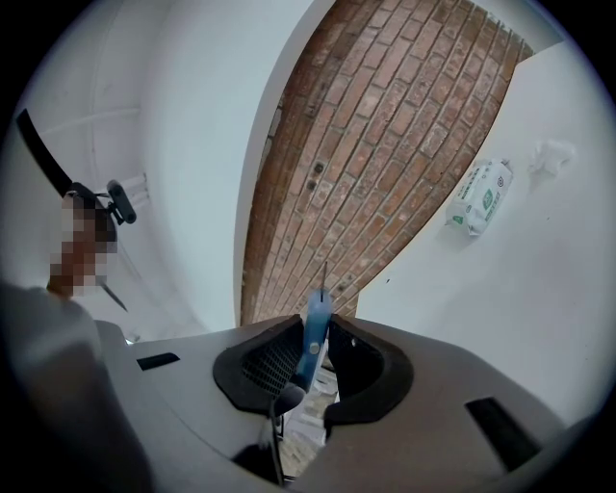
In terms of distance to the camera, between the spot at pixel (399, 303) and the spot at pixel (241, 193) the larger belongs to the spot at pixel (241, 193).
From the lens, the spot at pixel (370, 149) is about 16in away.
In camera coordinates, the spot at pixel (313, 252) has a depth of 27in.
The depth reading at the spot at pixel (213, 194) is 22in.
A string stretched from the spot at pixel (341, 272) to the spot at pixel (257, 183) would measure 22in.
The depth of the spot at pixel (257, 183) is 24in.
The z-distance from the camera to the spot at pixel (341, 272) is 26in.
